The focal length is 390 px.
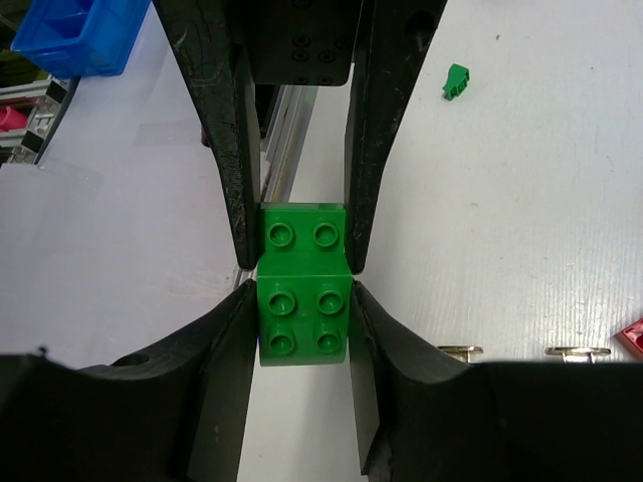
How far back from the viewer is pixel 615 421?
31 millimetres

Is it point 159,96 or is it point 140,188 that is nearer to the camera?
point 140,188

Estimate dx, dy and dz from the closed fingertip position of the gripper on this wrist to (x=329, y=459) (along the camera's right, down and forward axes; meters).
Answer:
(0.013, 0.171, 0.197)

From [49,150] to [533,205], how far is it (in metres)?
0.78

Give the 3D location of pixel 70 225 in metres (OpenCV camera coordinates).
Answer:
(-0.388, -0.033, 0.603)

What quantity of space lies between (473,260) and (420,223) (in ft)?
0.21

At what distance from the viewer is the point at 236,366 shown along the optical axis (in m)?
0.10

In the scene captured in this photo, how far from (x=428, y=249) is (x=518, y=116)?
0.16 meters

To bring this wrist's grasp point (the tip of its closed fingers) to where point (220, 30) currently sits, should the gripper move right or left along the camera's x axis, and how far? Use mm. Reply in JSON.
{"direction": "left", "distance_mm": 19}

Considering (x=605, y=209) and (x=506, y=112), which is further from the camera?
(x=506, y=112)

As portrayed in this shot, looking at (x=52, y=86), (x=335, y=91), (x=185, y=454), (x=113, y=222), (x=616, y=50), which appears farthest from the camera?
(x=52, y=86)

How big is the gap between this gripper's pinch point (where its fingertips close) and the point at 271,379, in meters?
0.27

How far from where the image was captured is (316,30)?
133mm

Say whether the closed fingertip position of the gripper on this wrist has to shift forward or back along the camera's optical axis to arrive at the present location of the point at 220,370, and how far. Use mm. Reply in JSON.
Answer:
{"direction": "back", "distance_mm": 64}

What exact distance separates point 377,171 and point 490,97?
350 millimetres

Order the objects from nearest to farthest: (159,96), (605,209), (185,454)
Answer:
(185,454)
(605,209)
(159,96)

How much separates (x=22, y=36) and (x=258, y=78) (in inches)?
32.01

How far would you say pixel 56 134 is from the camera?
28.20 inches

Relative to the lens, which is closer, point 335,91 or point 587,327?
point 587,327

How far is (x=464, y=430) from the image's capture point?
0.128ft

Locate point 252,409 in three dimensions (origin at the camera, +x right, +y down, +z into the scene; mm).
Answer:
(-69, 161, 390)

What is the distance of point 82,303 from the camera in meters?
0.53

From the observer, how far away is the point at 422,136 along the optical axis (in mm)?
419

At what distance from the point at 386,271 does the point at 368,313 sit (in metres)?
0.28

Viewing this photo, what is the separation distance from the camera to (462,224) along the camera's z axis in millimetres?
370

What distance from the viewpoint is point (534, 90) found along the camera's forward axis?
38.6 cm

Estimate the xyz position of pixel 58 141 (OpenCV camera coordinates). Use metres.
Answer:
(-0.477, -0.192, 0.706)
